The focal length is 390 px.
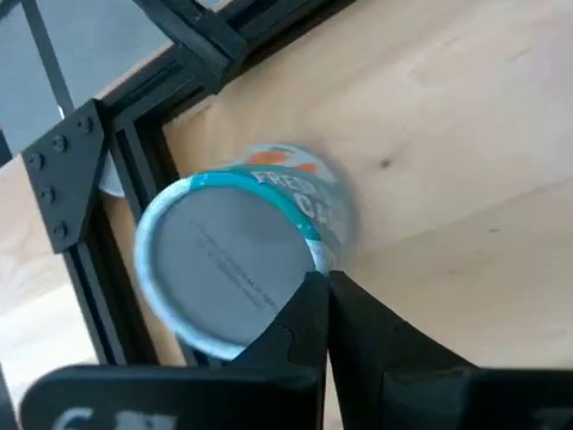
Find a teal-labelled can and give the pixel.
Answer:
(236, 258)

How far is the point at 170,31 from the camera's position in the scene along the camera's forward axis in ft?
0.54

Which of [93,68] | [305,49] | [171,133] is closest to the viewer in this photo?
[305,49]

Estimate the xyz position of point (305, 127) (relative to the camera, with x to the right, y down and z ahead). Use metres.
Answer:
(0.008, -0.040, 0.176)

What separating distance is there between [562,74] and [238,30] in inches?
5.00

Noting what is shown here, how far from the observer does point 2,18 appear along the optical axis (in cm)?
172.8

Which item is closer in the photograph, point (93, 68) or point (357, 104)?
point (357, 104)

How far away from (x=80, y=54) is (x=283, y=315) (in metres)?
1.80

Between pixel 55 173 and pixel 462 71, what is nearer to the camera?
pixel 462 71

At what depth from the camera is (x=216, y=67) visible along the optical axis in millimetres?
161

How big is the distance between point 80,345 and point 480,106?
0.841 feet

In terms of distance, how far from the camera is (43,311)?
9.98 inches

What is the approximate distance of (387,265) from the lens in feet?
0.54

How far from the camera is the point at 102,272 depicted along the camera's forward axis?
0.21 metres

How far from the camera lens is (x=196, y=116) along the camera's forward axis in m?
0.20

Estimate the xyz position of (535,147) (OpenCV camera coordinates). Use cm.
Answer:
(9.2, -2.5, 14.2)

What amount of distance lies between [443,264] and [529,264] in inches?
1.20

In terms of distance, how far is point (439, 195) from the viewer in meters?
0.15
